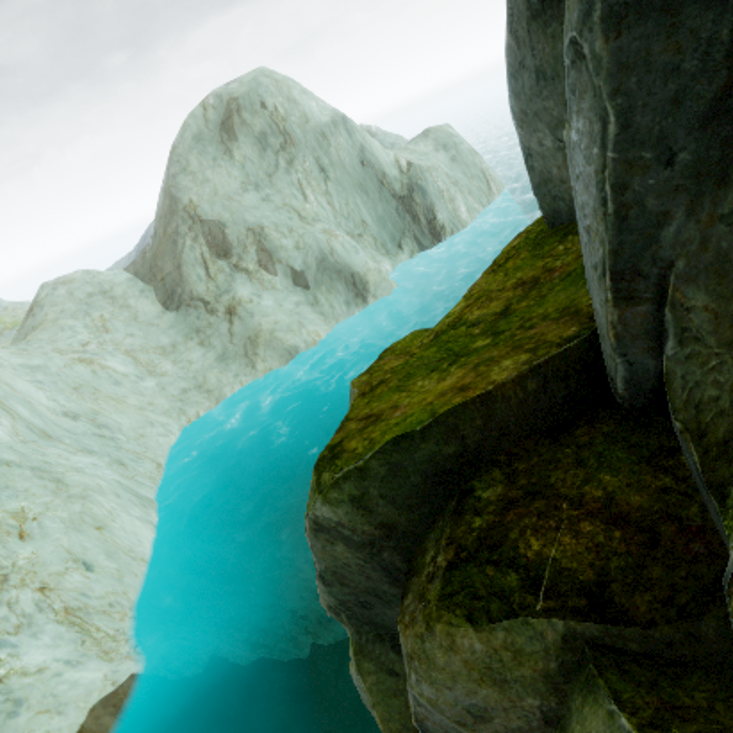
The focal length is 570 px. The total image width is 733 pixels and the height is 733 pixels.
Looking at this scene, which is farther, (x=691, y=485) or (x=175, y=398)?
(x=175, y=398)

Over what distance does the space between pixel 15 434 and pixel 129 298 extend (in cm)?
1503

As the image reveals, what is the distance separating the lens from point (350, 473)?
5363mm

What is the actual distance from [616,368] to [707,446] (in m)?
1.08

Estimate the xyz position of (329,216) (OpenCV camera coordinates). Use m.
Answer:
(-2.32, -8.87, 35.99)

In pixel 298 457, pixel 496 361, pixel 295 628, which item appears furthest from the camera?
pixel 298 457

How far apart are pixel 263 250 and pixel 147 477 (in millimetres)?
15407

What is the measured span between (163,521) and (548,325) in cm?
1746

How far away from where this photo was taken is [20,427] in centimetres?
1934

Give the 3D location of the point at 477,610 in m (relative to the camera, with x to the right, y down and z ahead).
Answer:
(0.83, 1.84, 4.11)

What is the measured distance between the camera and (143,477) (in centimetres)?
2171

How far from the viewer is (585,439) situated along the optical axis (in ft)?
15.9

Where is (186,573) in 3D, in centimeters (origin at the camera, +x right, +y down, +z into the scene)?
(-589, 678, 1782)

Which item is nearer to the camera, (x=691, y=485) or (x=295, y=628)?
(x=691, y=485)

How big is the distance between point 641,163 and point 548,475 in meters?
2.37

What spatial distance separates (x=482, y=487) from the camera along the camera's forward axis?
502 centimetres

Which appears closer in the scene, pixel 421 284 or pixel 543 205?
pixel 543 205

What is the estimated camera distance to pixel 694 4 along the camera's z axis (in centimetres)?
340

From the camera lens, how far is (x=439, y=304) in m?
36.3

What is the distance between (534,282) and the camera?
24.0 ft

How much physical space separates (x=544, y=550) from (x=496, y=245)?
39.9m

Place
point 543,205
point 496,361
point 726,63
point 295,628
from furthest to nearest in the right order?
point 295,628
point 543,205
point 496,361
point 726,63

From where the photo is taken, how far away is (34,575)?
569 inches
